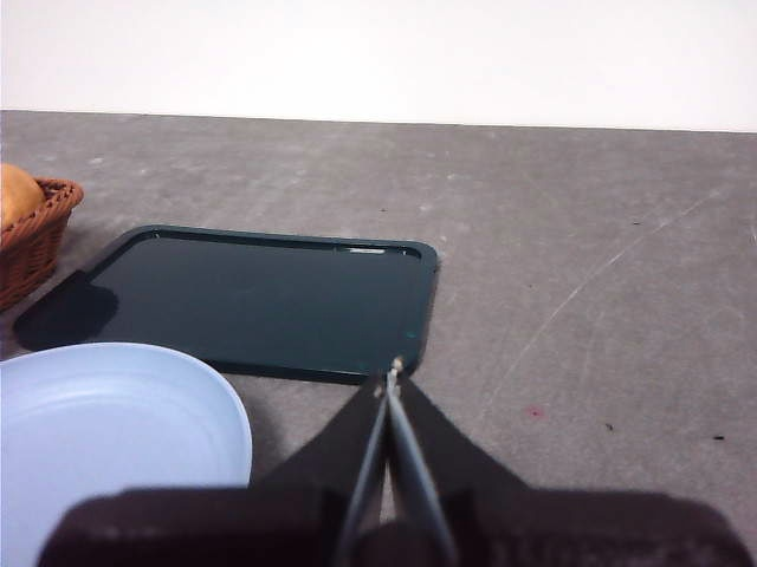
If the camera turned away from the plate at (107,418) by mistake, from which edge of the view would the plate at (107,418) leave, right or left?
left
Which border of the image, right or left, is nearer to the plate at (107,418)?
left
